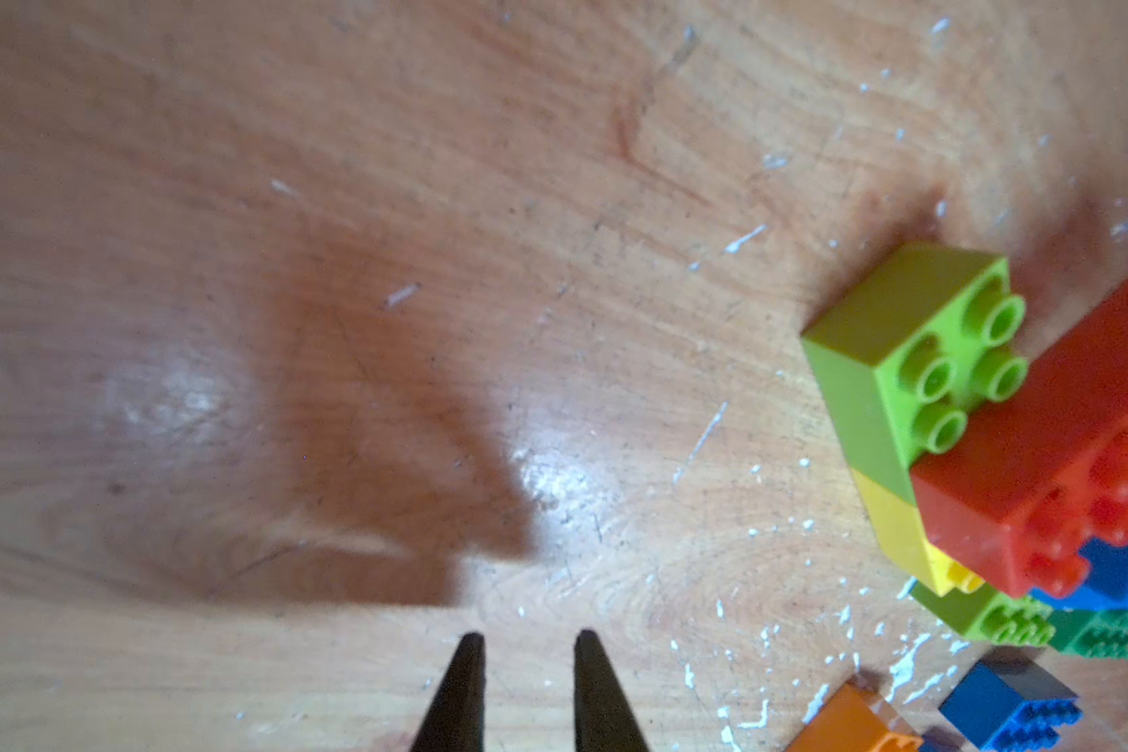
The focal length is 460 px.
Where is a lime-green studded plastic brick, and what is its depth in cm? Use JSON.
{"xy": [910, 356], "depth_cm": 9.1}
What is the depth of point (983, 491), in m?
0.095
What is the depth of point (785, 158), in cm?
8.7
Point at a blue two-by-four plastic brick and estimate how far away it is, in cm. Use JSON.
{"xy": [1010, 703], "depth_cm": 20.6}
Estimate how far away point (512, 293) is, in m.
0.081
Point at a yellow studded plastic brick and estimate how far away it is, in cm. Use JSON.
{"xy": [897, 518], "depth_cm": 12.8}
